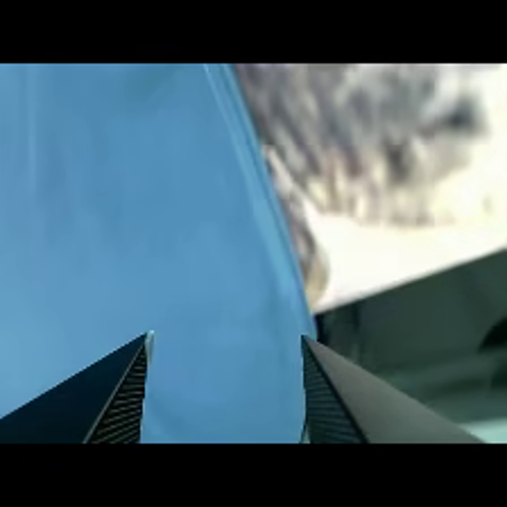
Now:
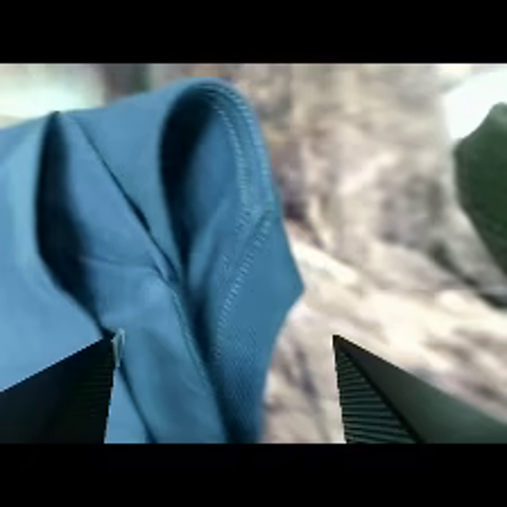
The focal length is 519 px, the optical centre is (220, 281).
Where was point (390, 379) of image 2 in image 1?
on the gripper
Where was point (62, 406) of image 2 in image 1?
on the gripper
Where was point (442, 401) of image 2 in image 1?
on the gripper
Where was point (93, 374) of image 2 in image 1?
on the gripper
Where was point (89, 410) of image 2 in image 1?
on the gripper
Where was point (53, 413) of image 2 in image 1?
on the gripper
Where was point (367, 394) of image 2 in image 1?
on the gripper
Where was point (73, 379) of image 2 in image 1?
on the gripper
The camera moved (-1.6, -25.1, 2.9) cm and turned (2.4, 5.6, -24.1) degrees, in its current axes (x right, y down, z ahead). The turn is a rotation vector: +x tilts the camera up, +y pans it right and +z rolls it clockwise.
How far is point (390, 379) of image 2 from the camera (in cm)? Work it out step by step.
Match in image 1: it moves with the camera, so can't triangulate
Estimated depth ≈ 13.5 cm
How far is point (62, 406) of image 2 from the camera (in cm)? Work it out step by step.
Match in image 1: it moves with the camera, so can't triangulate
Estimated depth ≈ 12.3 cm
